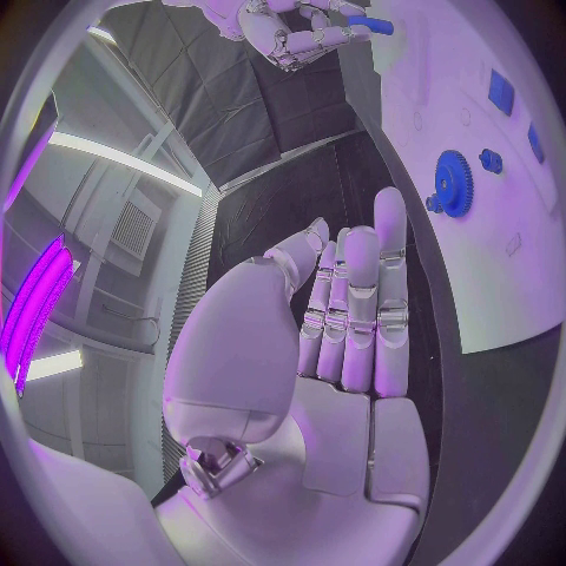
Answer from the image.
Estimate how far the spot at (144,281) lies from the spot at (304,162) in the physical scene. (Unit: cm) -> 226.9
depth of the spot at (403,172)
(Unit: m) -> 0.242
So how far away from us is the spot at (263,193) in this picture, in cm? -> 122.4
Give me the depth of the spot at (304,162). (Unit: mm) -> 1118
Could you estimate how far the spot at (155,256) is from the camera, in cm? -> 176.7
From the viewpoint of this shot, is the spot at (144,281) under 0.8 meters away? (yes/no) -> No.
